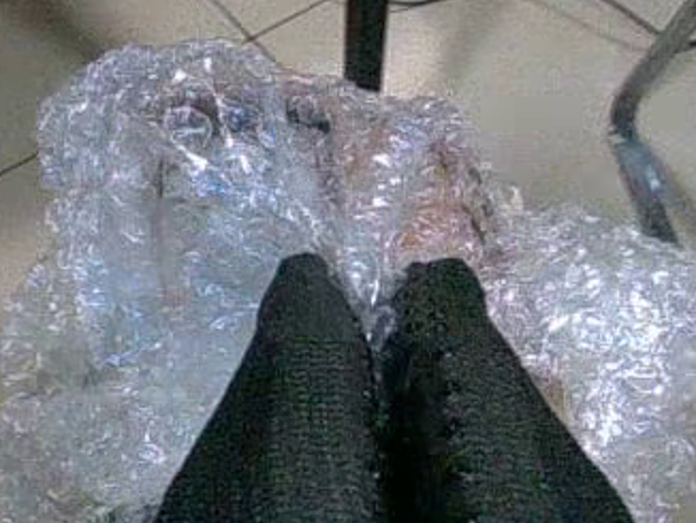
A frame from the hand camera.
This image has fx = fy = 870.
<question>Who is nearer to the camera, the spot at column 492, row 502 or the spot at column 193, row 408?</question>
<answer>the spot at column 492, row 502</answer>
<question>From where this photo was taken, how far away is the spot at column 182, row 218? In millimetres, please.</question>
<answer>118 millimetres</answer>
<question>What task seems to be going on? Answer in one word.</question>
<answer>Packing</answer>
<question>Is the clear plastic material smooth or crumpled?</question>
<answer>Crumpled</answer>
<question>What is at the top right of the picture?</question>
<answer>A bent metal leg, perhaps furniture</answer>
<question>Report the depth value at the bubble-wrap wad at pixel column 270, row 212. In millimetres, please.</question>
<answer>112 millimetres</answer>
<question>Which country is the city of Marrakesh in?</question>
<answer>Morocco</answer>
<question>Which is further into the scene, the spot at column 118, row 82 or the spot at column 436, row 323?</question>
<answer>the spot at column 118, row 82</answer>
